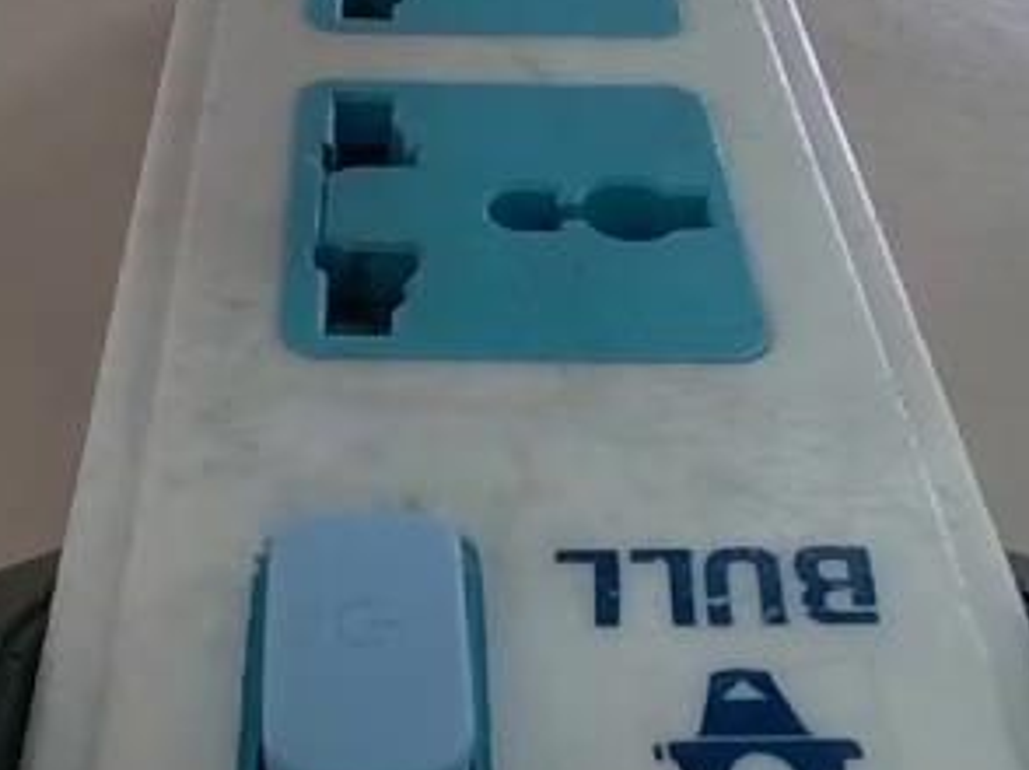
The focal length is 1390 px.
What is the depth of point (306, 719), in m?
0.068
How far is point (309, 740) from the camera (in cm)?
6.7
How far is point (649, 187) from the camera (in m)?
0.101
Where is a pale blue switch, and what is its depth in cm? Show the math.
Pixel: (365, 610)
Edge pixels: (260, 670), (474, 670)
Span in the image = 474 - 260 = 214 px
Real span: about 1.1 cm
Distance from the camera = focal length * real span / span in the image = 1390 * 1.1 / 214 = 7.1 cm
